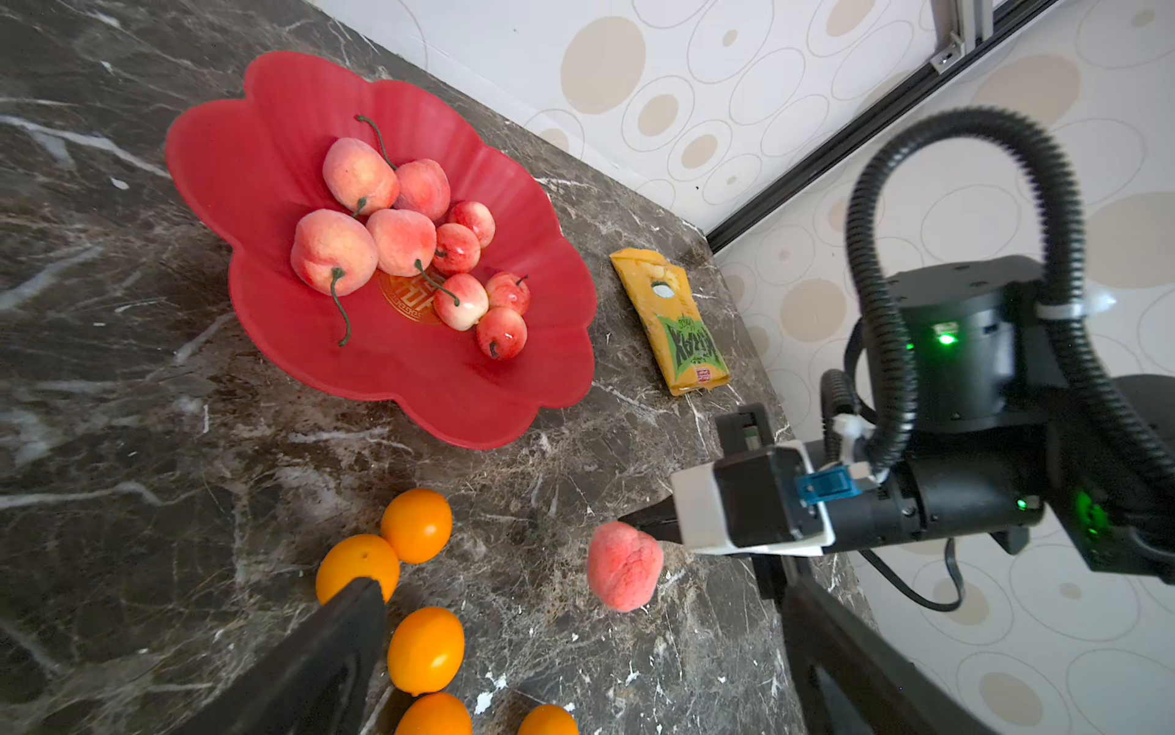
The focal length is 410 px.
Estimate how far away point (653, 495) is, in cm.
37.3
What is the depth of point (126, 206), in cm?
19.8
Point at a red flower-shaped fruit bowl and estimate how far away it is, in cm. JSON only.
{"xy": [246, 149], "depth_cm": 20.8}
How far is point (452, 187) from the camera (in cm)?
33.2
